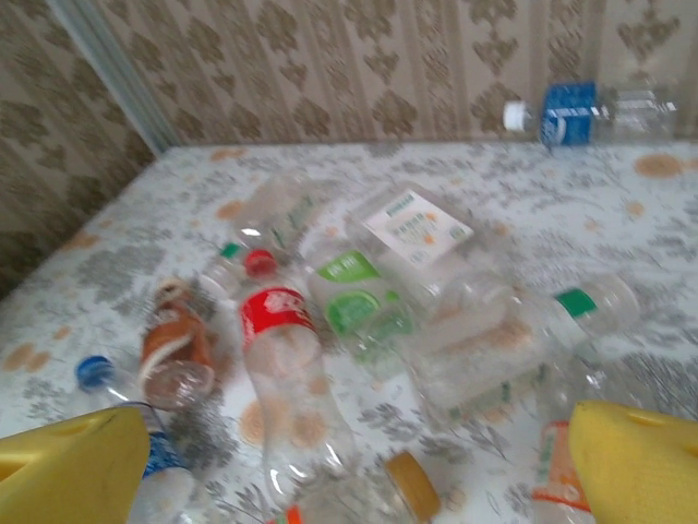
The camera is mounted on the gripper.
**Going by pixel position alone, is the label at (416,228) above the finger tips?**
Yes.

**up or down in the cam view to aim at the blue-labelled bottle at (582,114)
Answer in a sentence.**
Shift up.

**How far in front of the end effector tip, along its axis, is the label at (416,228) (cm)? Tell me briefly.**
28.1 cm along the approach axis.

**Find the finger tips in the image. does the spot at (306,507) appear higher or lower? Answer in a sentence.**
The spot at (306,507) is lower in the image.

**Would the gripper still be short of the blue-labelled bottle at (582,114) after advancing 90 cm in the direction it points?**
no

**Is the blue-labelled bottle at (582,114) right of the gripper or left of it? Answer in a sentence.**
For the blue-labelled bottle at (582,114), it's right.

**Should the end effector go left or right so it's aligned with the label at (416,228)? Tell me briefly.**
Right, as far as I can tell.

